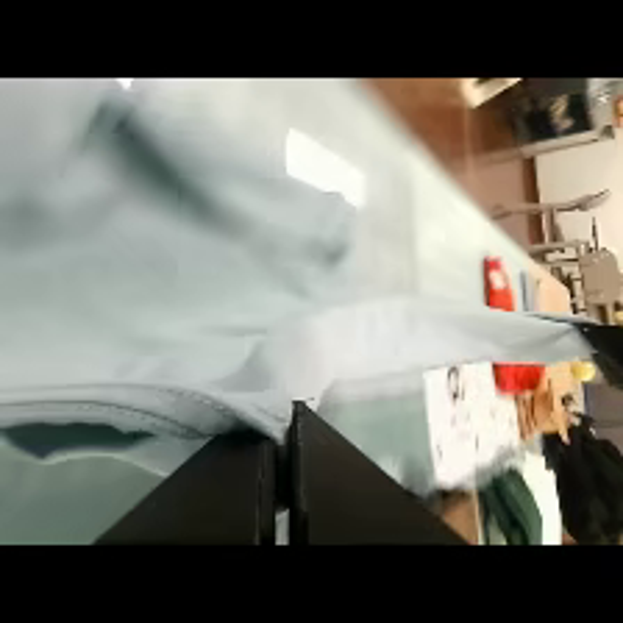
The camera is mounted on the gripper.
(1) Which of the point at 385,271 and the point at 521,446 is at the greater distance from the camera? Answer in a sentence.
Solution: The point at 521,446 is the more distant one.
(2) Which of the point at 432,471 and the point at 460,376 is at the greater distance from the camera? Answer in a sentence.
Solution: The point at 460,376 is the more distant one.
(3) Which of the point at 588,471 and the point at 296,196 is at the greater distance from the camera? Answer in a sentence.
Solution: The point at 588,471 is the more distant one.
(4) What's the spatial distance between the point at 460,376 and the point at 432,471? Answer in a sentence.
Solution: That's roughly 25cm.
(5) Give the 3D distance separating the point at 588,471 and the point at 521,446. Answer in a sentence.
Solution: It's about 57cm.
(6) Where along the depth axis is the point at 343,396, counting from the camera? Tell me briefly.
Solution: 77cm from the camera.
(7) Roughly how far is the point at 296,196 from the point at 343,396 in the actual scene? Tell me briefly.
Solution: 23cm
